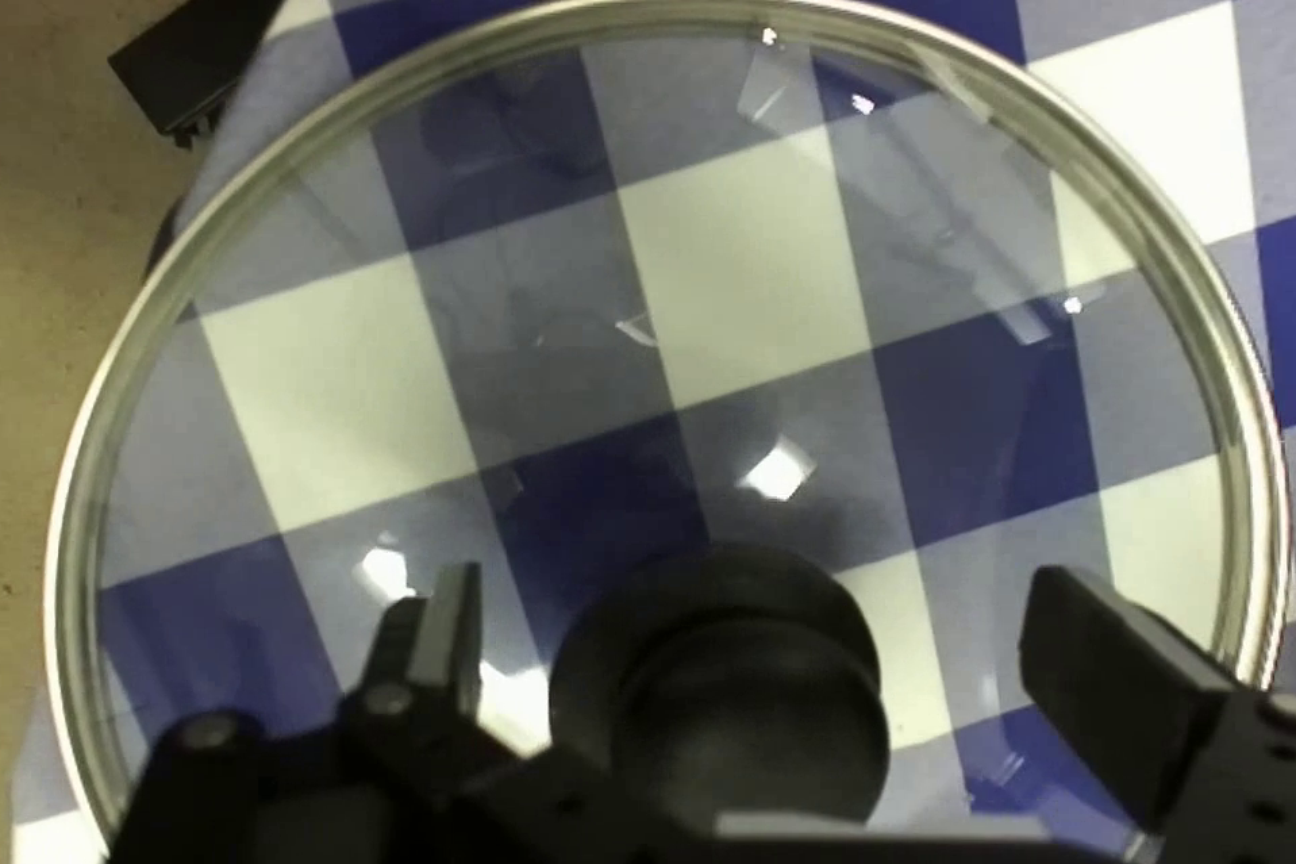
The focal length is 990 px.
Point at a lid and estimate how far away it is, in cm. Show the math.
Position in the image: (696, 275)
Edges: (84, 411), (1275, 430)
Size in pixels = √((1275 − 84)² + (430 − 411)²) = 1191 px
True size ≈ 22.7 cm
Distance from the camera = focal length × true size ÷ size in pixels = 990 × 22.7 ÷ 1191 = 18.9 cm
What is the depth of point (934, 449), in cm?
20.1
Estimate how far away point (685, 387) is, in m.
0.19
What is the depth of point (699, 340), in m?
0.19
